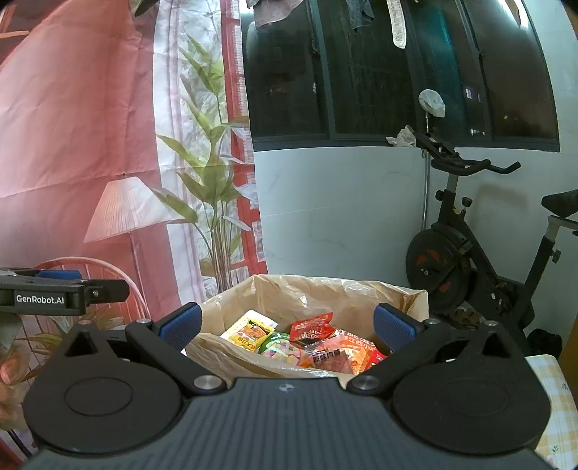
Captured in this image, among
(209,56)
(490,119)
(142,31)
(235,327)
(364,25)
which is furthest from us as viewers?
(490,119)

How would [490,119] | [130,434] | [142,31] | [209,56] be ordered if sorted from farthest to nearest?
[490,119], [209,56], [142,31], [130,434]

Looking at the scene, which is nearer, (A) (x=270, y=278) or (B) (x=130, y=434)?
(B) (x=130, y=434)

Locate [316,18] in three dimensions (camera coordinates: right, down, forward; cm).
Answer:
(17.4, -129.9, 118.2)

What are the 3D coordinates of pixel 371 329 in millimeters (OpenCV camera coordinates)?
(133, 141, 394)

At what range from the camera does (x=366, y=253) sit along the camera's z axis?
57.82 inches

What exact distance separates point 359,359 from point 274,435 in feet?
0.956

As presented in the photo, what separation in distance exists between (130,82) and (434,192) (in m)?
1.641

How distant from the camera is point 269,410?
0.048 meters

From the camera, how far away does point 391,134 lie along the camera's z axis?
4.946 ft

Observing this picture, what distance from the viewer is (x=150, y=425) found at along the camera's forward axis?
38mm

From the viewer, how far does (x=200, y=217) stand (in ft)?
2.342

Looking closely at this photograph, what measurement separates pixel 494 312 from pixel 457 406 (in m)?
1.305

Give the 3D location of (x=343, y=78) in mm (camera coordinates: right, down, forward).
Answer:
(338, -959, 1371)

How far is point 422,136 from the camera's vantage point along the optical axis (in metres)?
1.135

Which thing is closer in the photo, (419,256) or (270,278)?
(270,278)

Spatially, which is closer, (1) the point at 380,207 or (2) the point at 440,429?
(2) the point at 440,429

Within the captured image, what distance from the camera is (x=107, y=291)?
17.6 centimetres

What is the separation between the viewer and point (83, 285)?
0.483 ft

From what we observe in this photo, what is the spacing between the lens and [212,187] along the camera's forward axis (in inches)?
29.26

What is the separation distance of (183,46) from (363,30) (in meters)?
1.419

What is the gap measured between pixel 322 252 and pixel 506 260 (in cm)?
99.9

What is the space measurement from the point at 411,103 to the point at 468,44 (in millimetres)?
619
